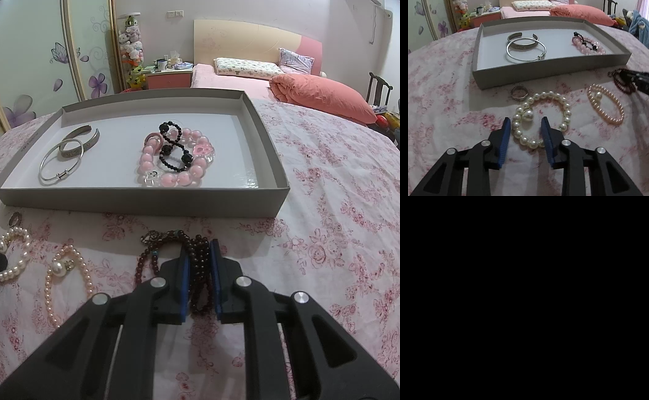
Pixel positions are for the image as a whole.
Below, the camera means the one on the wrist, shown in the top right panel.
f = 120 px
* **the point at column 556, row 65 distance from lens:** 16 centimetres
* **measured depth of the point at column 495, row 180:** 9 centimetres
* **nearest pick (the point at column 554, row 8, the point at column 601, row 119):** The point at column 601, row 119
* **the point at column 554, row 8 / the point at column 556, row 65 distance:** 151 centimetres
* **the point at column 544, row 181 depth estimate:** 9 centimetres
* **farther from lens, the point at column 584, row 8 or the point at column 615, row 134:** The point at column 584, row 8
